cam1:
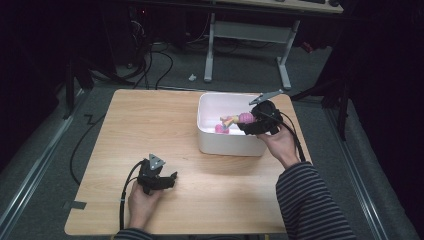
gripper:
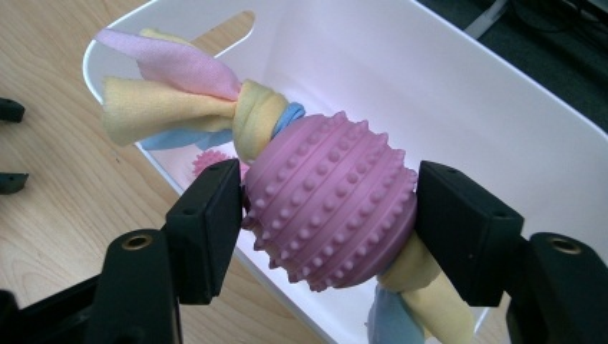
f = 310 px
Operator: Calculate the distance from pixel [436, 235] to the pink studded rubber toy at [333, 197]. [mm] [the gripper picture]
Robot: 30 mm
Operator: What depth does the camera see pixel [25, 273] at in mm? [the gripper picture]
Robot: 242 mm
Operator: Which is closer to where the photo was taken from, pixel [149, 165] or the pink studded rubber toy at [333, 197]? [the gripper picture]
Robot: the pink studded rubber toy at [333, 197]
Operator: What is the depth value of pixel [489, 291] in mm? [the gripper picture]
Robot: 72 mm
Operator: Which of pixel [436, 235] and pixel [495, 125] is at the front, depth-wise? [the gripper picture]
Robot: pixel [436, 235]
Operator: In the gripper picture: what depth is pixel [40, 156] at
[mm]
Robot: 282 mm
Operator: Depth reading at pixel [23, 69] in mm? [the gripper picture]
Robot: 316 mm
